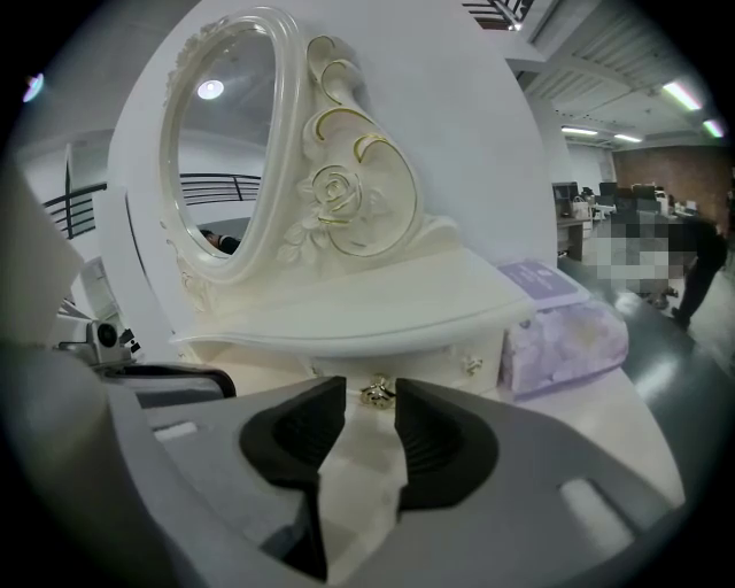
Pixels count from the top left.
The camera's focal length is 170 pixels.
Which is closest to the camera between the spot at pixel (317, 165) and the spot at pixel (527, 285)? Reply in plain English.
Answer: Of the spot at pixel (317, 165) and the spot at pixel (527, 285), the lower depth value goes to the spot at pixel (527, 285).
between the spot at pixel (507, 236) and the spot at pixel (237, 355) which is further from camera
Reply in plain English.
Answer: Of the pair the spot at pixel (507, 236) and the spot at pixel (237, 355), the one farther out is the spot at pixel (237, 355).
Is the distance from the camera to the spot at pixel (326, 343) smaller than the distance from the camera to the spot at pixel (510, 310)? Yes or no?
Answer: No.
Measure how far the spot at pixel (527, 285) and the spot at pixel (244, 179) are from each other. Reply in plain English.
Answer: From the spot at pixel (527, 285) to the spot at pixel (244, 179) it is 622.6 centimetres.
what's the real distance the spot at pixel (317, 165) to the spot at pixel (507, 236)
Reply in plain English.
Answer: Between the spot at pixel (317, 165) and the spot at pixel (507, 236), the distance is 24.9 centimetres.
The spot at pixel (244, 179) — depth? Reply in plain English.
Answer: From where the picture was taken, the spot at pixel (244, 179) is about 382.4 centimetres away.
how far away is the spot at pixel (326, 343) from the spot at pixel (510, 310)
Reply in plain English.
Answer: A string stretched from the spot at pixel (510, 310) to the spot at pixel (326, 343) would measure 10.0 centimetres.
